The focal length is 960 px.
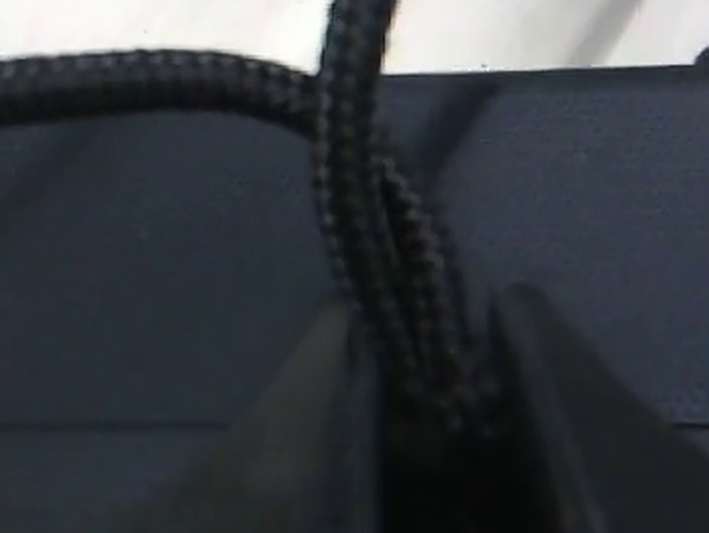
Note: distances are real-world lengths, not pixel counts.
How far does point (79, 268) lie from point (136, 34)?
0.111 m

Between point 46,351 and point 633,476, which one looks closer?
point 633,476

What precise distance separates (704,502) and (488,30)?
0.177m

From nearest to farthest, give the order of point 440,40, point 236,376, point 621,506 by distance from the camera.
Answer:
point 621,506 → point 236,376 → point 440,40

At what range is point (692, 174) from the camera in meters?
0.145

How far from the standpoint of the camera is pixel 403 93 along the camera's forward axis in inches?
6.19

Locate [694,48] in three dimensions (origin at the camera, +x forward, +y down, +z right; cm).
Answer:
(22.2, -5.2, 8.1)

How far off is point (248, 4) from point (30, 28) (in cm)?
5.6

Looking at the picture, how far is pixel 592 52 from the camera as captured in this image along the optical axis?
0.740ft

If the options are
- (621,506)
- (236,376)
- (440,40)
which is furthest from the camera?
(440,40)

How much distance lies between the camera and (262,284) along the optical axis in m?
0.146

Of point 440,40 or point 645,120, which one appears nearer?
point 645,120

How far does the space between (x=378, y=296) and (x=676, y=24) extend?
151 millimetres

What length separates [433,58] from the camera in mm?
230

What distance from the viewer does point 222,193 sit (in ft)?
0.499

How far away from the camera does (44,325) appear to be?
0.488 feet

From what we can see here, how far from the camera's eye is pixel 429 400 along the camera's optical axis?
10.8cm

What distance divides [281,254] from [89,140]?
3.9 centimetres

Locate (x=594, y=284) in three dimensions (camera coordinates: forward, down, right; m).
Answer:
(0.141, 0.003, 0.035)

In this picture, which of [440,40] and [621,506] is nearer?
[621,506]

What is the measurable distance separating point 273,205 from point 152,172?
0.021 meters

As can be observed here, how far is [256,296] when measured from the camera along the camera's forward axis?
5.72 inches

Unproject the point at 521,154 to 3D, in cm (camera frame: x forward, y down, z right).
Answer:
(15.0, -1.7, 2.6)
